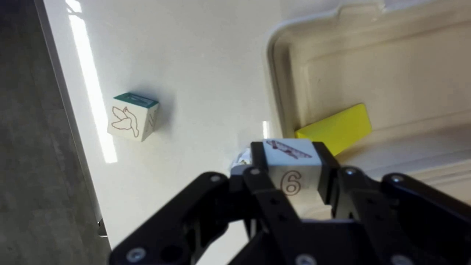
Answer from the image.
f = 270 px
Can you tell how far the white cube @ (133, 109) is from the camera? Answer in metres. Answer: 0.22 metres
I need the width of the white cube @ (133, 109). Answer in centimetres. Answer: 4 centimetres
